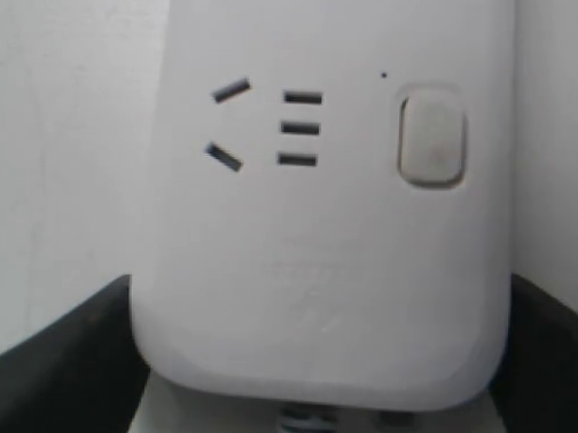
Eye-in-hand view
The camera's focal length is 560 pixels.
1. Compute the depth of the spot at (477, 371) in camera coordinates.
roughly 3.8 in
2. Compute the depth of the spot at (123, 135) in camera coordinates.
roughly 5.7 in
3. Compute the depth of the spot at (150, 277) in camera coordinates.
roughly 4.1 in
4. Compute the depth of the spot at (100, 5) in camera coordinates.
roughly 5.9 in
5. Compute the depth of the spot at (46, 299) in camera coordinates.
roughly 5.5 in
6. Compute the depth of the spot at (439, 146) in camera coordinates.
roughly 4.0 in
